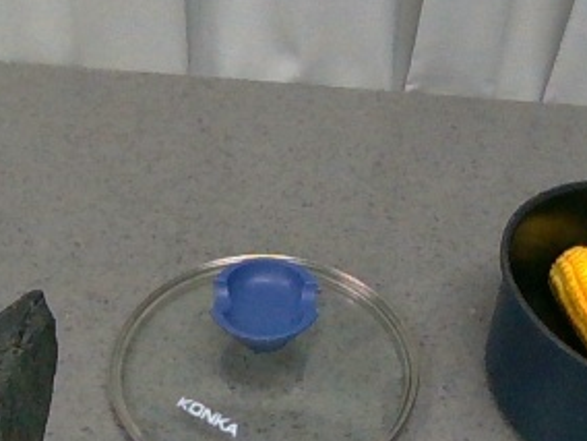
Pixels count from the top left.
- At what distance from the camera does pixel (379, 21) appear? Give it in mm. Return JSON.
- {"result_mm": 697}
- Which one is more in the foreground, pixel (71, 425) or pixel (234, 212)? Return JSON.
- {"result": "pixel (71, 425)"}
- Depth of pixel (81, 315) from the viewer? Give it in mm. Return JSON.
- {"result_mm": 496}
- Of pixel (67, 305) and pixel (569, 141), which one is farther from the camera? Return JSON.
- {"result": "pixel (569, 141)"}
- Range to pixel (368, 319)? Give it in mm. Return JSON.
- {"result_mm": 503}
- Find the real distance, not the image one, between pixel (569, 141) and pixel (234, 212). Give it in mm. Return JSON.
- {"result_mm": 297}
